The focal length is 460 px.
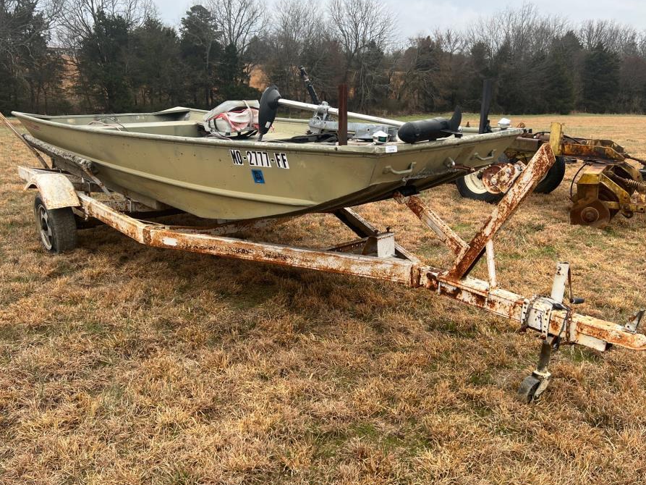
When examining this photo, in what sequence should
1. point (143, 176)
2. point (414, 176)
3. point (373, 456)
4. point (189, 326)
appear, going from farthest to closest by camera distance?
point (143, 176)
point (189, 326)
point (414, 176)
point (373, 456)

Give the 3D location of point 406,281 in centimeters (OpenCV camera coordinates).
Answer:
(49, 23, 267)

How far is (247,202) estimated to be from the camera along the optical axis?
3.03m

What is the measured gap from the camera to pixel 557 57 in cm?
4374

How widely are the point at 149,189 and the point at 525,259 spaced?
3516 millimetres

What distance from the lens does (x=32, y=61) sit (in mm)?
29248

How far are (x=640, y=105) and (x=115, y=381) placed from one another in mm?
56069

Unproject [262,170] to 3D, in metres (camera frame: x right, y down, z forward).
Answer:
(-0.36, -0.43, 2.78)

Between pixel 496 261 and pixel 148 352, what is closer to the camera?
pixel 148 352

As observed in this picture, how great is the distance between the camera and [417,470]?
6.37ft

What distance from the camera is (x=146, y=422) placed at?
2.22 metres

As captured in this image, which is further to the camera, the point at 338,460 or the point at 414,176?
the point at 414,176

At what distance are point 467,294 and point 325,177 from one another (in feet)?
3.22

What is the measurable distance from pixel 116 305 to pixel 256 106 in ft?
7.10

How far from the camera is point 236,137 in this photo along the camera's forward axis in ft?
13.3

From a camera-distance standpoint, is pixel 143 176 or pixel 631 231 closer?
pixel 143 176

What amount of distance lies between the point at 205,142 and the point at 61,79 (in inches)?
1292

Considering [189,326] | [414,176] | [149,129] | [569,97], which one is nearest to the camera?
[414,176]

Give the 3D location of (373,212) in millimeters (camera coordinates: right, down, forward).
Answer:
(709, -417, 6467)

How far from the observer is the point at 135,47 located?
3220 centimetres

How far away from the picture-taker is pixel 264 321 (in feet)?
10.6

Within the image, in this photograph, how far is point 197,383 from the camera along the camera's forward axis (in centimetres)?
252

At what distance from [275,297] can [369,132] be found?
57.7 inches
